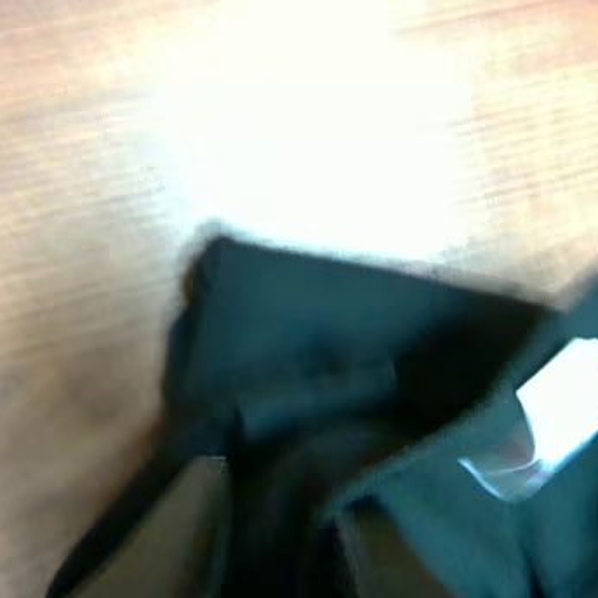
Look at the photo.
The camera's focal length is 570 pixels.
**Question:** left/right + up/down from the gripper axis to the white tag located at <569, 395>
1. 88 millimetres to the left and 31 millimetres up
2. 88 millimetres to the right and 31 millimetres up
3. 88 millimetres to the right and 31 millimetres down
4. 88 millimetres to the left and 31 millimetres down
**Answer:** 3. 88 millimetres to the right and 31 millimetres down

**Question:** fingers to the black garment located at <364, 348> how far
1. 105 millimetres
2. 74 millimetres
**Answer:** 1. 105 millimetres

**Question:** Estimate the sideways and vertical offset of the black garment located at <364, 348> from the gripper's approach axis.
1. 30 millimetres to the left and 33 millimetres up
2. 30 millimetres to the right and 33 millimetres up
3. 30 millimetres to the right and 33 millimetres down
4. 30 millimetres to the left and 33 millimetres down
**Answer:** 3. 30 millimetres to the right and 33 millimetres down

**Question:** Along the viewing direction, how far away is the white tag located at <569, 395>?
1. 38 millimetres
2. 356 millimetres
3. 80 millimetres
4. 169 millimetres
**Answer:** 4. 169 millimetres

